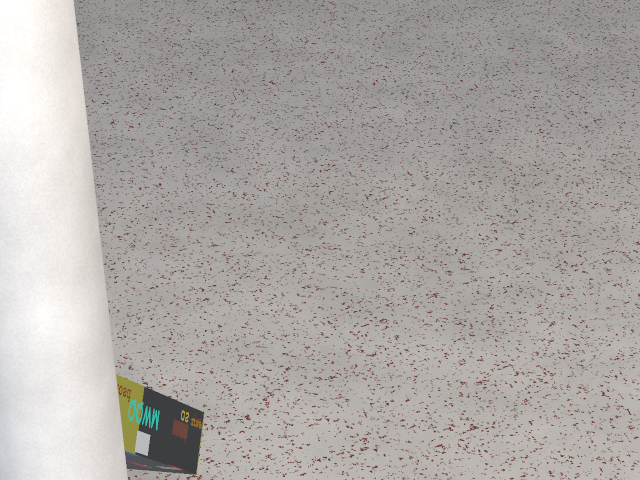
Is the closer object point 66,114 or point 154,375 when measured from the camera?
point 66,114

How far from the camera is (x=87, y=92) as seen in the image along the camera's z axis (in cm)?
163.1

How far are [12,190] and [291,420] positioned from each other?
611mm

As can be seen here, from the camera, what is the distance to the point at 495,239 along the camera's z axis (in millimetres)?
1396

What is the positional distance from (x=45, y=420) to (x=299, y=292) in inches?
28.18

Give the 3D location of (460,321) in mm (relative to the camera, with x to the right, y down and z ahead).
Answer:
(103, 60, 1276)

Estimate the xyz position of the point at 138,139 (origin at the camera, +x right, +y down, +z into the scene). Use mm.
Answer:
(-161, -89, 1541)

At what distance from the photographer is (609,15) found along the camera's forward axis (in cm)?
188.4

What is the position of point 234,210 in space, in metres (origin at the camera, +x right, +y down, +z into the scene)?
(-0.070, -0.024, 1.423)

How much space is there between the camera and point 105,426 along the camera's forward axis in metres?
0.607

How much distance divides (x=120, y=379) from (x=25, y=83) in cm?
41.9

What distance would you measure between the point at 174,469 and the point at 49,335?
0.468m

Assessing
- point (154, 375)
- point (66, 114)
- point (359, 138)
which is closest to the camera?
point (66, 114)

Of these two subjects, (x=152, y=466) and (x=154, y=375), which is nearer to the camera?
(x=152, y=466)

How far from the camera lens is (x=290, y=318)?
1.269 meters

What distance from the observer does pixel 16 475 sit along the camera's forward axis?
607mm

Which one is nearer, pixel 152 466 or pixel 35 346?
pixel 35 346

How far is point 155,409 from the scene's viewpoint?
0.993 meters

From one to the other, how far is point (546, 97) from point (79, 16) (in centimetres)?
50.0

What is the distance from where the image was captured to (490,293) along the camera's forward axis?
131.6 centimetres

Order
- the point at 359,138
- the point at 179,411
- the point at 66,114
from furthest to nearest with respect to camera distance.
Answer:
the point at 359,138, the point at 179,411, the point at 66,114

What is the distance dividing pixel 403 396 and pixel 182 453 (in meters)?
0.203

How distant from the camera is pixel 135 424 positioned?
0.966 metres
